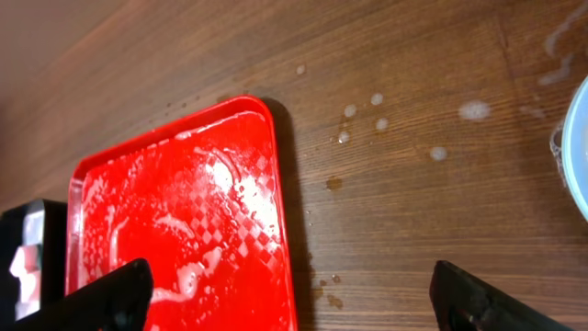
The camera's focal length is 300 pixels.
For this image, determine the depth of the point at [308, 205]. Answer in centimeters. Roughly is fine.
29 cm
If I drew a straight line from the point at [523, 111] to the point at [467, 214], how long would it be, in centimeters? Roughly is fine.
8 cm
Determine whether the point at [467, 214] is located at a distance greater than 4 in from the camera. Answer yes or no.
yes
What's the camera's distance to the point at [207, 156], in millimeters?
359 mm
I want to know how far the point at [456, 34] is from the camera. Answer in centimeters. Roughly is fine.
24 cm
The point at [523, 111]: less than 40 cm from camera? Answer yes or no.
yes
